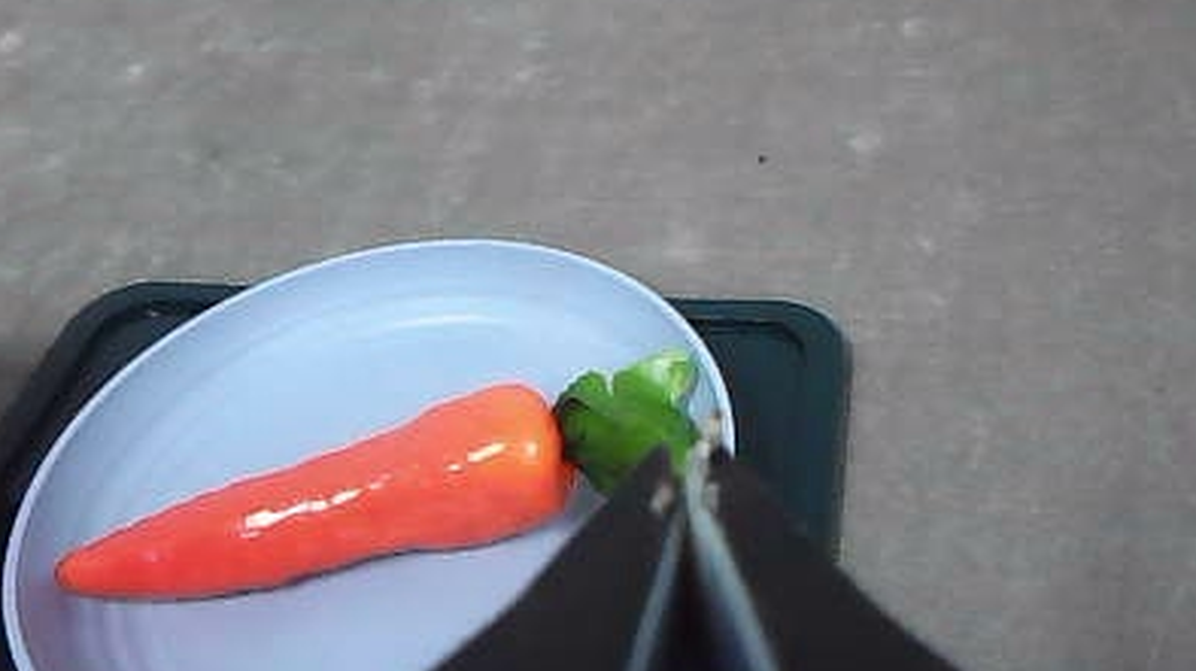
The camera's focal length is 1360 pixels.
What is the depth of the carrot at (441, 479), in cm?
36.1
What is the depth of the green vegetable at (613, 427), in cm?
39.2
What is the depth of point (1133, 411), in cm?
41.3
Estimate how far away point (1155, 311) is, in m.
0.443
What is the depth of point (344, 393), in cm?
43.4
